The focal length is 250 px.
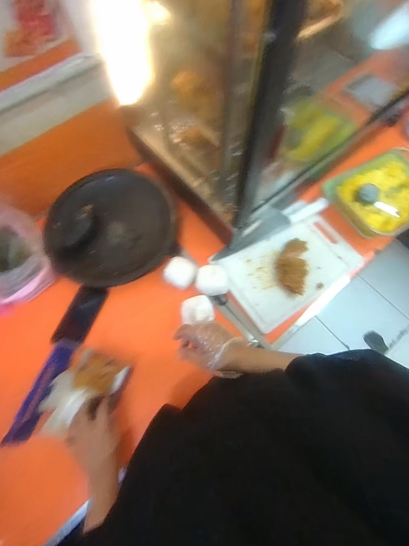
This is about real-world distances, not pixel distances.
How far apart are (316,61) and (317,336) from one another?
4.156 feet

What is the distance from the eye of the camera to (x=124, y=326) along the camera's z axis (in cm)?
60.8

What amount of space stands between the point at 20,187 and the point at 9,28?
330mm

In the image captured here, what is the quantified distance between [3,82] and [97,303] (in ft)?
1.688

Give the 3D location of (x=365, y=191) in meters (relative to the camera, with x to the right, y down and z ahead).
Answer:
(0.422, -0.215, 0.654)

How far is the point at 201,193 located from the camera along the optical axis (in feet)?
1.967

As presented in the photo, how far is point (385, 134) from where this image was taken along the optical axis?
72.9cm

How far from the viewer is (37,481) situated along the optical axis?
1.842 feet

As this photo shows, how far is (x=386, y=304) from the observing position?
1.318 m

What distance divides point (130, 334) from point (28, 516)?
425 millimetres

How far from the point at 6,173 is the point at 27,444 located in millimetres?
655

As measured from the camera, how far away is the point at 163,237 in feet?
2.159

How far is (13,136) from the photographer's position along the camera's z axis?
2.358 feet

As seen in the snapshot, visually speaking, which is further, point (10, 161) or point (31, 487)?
point (10, 161)

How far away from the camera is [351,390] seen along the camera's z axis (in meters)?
0.328

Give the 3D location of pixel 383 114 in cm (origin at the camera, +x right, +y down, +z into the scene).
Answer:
(48.0, -42.5, 66.7)

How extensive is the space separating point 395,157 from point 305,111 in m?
0.329

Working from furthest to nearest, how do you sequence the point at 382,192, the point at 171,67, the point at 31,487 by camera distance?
the point at 382,192 → the point at 31,487 → the point at 171,67

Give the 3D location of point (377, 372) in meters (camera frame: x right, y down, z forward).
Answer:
(0.208, 0.120, 0.300)

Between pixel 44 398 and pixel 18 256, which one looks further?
pixel 18 256

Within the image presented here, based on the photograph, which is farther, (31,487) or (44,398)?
(31,487)

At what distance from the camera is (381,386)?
0.296m

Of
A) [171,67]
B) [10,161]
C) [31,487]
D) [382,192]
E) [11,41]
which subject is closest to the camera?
[171,67]
